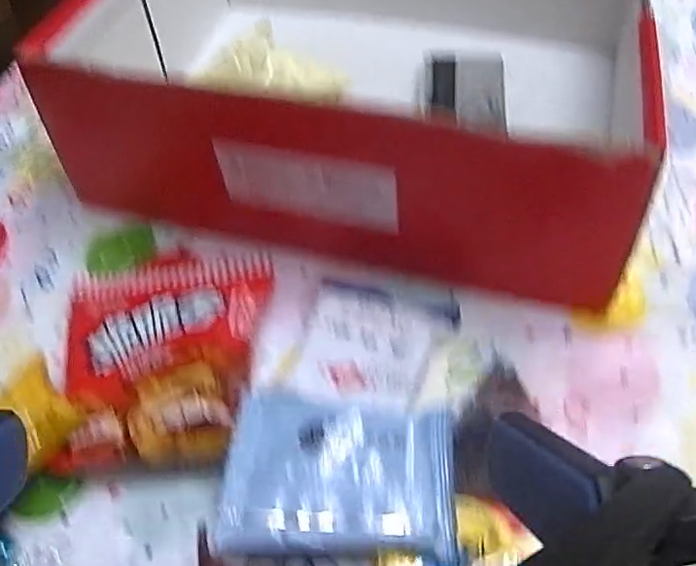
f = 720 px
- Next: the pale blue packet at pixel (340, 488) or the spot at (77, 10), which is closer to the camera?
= pale blue packet at pixel (340, 488)
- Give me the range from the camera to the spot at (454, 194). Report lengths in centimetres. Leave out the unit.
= 28.2
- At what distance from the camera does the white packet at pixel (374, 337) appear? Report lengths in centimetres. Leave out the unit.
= 30.9
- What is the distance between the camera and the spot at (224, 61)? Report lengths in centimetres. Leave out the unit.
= 38.7
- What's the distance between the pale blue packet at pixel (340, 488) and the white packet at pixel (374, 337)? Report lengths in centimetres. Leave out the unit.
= 7.5
